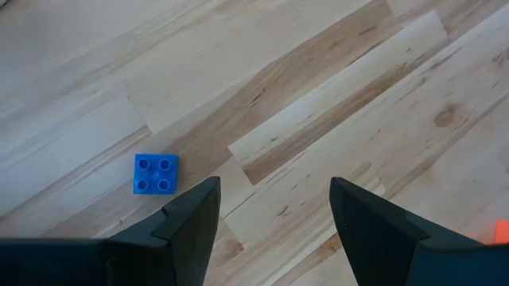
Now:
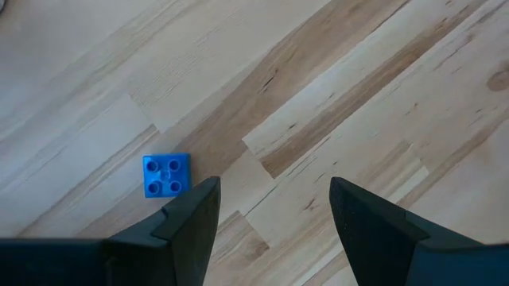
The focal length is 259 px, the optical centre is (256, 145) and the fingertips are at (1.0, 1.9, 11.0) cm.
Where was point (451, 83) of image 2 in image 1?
[407, 116]
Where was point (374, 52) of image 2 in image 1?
[348, 83]
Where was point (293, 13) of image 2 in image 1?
[282, 41]
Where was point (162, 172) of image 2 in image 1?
[152, 170]
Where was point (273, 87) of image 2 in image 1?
[260, 103]
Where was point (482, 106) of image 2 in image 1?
[430, 137]
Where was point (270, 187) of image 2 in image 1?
[249, 192]
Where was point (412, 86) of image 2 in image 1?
[377, 115]
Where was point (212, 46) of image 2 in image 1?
[210, 60]
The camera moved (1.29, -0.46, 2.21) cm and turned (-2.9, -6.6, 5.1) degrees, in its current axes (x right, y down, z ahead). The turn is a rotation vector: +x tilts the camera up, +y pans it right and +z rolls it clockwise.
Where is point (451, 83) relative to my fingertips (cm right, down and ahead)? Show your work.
Match in image 1: (407, 116)
Lens distortion: small
Without the rotation = (407, 116) rotated by (2.9, 6.6, -5.1) degrees = (447, 84)
Disparity in x = 447 - 451 = -4 px, too small to triangulate
Depth: about 22.7 cm
Right of the camera: about 17.4 cm
Down from the camera: about -5.5 cm
From the fingertips = (right, down, depth) - fingertips = (17.4, -5.5, 22.7) - (1.0, 1.9, 11.0) = (16.4, -7.4, 11.7) cm
Between the fingers? no
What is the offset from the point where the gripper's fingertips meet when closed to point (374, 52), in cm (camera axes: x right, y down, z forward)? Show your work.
Match in image 1: (348, 83)
Lens distortion: small
Without the rotation = (348, 83) rotated by (2.9, 6.6, -5.1) degrees = (378, 56)
Disparity in x = 378 - 374 = 4 px, too small to triangulate
Depth: about 22.0 cm
Right of the camera = (x - centre x) * depth / focal length = (374 - 256) * 22.0 / 259 = 10.0 cm
Down from the camera = (y - centre y) * depth / focal length = (52 - 145) * 22.0 / 259 = -7.9 cm
From the fingertips = (right, down, depth) - fingertips = (10.0, -7.9, 22.0) - (1.0, 1.9, 11.0) = (9.0, -9.8, 11.0) cm
Between the fingers? no
